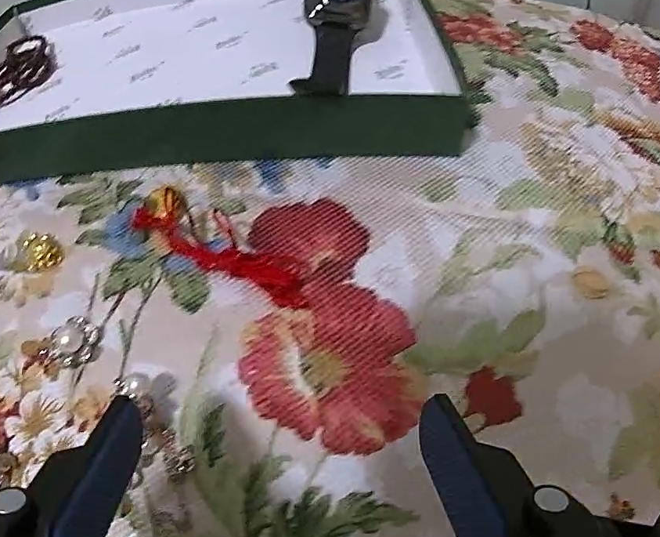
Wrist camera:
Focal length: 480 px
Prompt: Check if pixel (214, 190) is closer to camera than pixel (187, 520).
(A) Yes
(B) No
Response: B

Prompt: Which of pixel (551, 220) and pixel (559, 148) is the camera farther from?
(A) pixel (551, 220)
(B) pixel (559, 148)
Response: B

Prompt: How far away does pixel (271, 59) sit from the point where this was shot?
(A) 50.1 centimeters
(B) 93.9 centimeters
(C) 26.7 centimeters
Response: C

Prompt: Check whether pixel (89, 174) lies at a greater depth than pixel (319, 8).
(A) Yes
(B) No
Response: B

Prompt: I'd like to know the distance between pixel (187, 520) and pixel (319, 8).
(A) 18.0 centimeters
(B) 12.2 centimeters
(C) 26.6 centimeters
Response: C

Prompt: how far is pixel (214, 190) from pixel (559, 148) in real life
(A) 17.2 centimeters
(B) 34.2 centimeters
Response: A

